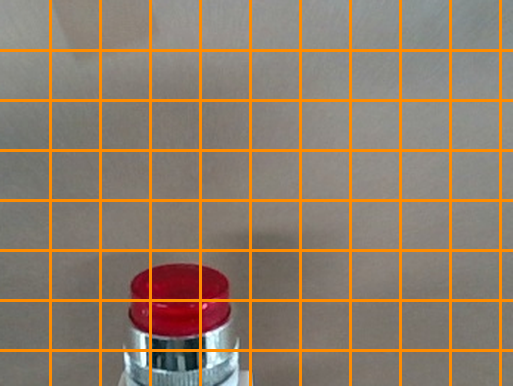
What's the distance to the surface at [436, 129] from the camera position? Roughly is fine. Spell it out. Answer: Sixteen centimetres.
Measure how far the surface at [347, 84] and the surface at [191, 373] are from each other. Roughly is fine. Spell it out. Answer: Eight centimetres.
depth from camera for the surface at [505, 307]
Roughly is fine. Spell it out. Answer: Seventeen centimetres.
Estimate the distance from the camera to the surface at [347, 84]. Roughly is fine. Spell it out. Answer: Fifteen centimetres.
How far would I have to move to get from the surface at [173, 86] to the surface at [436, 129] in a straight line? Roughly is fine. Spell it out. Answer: Seven centimetres.
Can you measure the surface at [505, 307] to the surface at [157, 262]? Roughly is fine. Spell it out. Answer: Ten centimetres.
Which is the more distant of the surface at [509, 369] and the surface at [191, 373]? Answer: The surface at [509, 369].
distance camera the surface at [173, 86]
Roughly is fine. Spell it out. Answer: Fifteen centimetres.
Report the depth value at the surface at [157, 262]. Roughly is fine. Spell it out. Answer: Sixteen centimetres.
